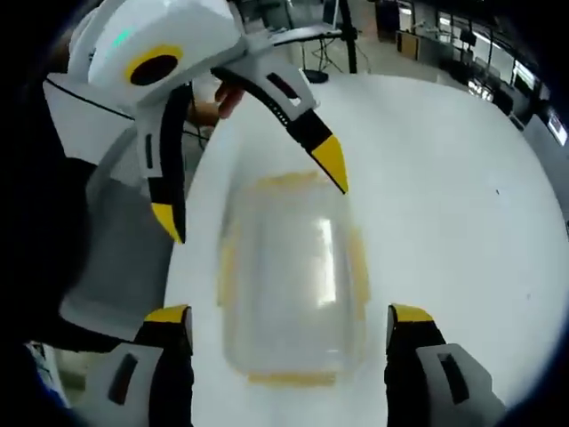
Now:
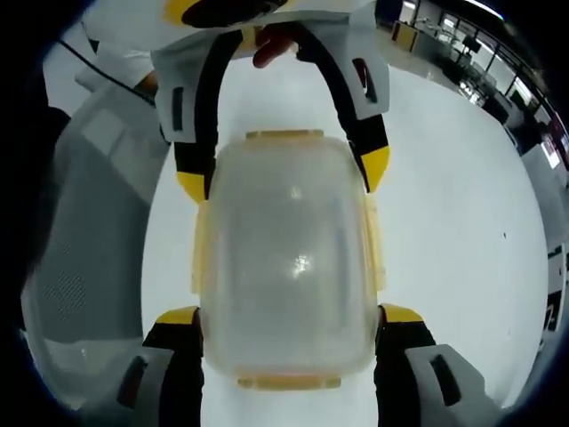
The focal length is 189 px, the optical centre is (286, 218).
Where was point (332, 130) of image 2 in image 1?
hidden
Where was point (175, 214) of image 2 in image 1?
[210, 189]
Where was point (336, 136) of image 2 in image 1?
hidden
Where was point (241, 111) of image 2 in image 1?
[256, 124]
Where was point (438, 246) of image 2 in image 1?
[412, 195]
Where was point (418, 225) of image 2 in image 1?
[389, 180]
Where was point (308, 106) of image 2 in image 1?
hidden
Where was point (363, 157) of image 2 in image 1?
moved
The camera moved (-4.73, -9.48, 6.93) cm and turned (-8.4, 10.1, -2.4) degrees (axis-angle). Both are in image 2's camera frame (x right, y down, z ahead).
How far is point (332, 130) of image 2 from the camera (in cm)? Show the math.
Match in image 1: hidden, so can't triangulate
Estimated depth ≈ 23.2 cm
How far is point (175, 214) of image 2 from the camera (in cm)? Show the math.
Match in image 1: (210, 189)
Lens distortion: too large to triangulate
Estimated depth ≈ 19.7 cm
